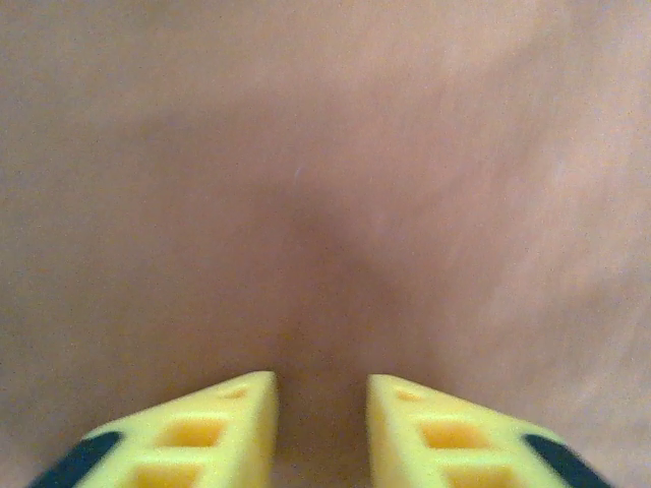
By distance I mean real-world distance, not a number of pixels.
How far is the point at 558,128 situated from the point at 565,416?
7.4 cm

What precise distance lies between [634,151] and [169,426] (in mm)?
121

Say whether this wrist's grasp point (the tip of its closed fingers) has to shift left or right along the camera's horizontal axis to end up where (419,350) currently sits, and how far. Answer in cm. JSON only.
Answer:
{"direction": "right", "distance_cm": 2.5}

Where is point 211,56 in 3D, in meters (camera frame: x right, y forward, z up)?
(-0.027, 0.099, 0.048)

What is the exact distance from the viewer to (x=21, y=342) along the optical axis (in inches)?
4.08

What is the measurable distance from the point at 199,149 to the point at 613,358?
11.8 centimetres

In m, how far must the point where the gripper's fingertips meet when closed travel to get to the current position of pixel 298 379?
0.010

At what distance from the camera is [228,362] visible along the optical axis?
0.102m

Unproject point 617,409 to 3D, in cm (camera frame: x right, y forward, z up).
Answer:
(7.7, 10.2, -4.2)

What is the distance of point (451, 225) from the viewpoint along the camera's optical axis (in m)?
0.101

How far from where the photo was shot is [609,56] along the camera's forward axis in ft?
0.316

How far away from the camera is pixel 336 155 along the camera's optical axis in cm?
10.0

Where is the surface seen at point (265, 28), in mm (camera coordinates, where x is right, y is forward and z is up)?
(-13, 99, 54)

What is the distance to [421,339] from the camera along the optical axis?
0.102 m

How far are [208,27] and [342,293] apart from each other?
0.244 feet

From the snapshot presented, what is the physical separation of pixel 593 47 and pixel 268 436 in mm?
119

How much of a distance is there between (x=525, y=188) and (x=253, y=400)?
0.266ft

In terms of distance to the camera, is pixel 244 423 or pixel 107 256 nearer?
pixel 244 423

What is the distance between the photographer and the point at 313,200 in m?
0.101

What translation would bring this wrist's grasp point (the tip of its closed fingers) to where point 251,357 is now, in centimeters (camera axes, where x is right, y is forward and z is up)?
(-1.8, 0.8, 0.6)

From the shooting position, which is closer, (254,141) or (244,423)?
(244,423)

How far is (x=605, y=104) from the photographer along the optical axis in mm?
97

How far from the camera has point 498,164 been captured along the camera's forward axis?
0.326 feet
